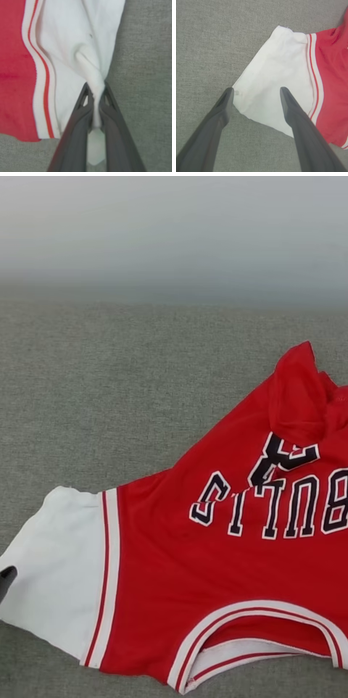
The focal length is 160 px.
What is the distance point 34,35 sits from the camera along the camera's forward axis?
0.408ft

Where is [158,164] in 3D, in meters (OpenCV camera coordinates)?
(0.058, 0.063, 0.127)

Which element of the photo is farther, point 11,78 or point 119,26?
point 11,78

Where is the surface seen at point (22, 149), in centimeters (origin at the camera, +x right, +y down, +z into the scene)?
(-5.9, 6.0, 15.5)

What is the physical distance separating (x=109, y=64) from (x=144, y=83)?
3.2 centimetres

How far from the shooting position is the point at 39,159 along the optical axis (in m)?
0.153

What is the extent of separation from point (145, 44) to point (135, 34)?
0.40 inches

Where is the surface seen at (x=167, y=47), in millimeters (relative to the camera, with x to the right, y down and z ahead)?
(60, -29, 113)

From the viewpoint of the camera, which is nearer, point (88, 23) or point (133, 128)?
point (88, 23)

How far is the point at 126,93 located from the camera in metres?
0.124

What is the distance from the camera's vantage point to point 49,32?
11.8 centimetres

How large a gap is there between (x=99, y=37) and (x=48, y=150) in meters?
0.109

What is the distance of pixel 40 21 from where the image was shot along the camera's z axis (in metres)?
0.120

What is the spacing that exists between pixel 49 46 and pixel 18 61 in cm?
3.4

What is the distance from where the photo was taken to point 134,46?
11.8 centimetres

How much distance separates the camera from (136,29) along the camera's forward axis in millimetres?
116

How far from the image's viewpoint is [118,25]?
11.3cm

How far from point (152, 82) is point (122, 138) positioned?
0.225ft

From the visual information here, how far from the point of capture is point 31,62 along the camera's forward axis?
5.20 inches

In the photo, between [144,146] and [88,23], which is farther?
[144,146]

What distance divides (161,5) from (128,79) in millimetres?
60
